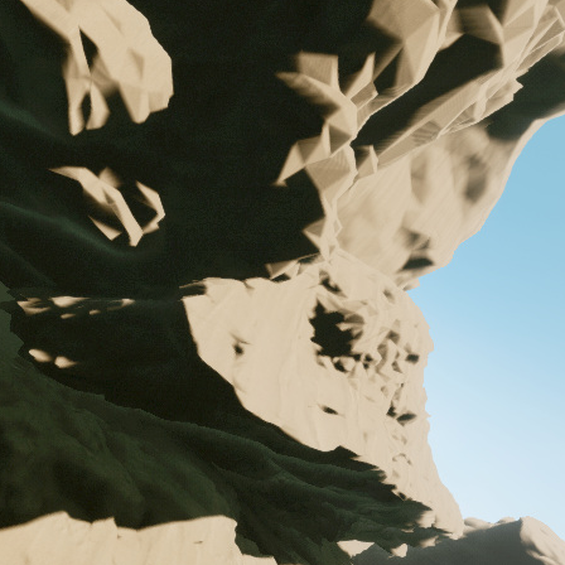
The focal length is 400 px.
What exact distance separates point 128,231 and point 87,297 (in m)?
3.62

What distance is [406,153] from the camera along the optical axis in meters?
20.4

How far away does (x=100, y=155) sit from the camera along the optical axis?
11516mm

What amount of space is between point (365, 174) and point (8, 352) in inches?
1868

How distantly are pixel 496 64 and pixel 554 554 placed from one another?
70448mm

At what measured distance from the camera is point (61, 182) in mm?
11379

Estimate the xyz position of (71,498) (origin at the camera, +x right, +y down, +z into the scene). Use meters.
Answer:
(-6.25, 6.40, 11.26)

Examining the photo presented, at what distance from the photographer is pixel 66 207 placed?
11913mm

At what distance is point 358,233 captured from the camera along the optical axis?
2439cm

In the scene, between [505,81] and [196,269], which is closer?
[196,269]

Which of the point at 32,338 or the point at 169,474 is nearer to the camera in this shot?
the point at 32,338

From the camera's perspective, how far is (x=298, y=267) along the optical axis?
16157mm

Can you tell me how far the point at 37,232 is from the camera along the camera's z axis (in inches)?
549

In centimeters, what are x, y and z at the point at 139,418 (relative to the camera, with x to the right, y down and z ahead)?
(-745, 705, 2015)

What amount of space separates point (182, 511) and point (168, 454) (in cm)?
419

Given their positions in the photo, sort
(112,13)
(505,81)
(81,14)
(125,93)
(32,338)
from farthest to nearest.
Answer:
(505,81), (32,338), (125,93), (112,13), (81,14)

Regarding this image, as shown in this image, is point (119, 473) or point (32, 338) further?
point (119, 473)

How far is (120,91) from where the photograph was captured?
10201mm

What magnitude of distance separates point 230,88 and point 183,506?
14059mm

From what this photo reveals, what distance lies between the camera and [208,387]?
36.9 feet

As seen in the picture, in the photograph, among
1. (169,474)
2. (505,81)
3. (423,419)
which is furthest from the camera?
(423,419)

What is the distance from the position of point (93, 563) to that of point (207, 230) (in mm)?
10709

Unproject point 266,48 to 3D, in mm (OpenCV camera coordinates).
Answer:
(-508, -6819, 12116)
